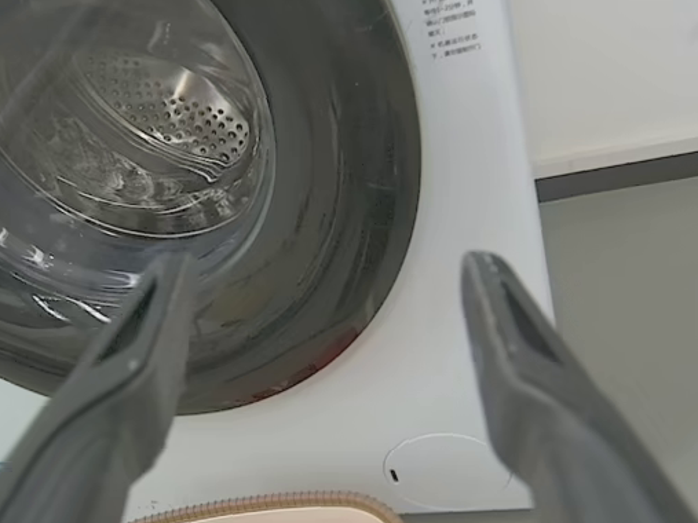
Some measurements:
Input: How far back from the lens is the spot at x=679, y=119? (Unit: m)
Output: 1.023 metres.
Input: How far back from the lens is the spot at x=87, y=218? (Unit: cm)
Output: 58.7 centimetres.
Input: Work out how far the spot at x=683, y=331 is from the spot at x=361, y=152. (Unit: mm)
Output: 586 millimetres.
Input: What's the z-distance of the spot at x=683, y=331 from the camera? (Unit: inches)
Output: 32.7 inches.
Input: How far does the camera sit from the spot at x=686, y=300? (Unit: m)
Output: 0.867 metres.
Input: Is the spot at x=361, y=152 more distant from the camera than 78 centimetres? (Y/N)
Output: N.
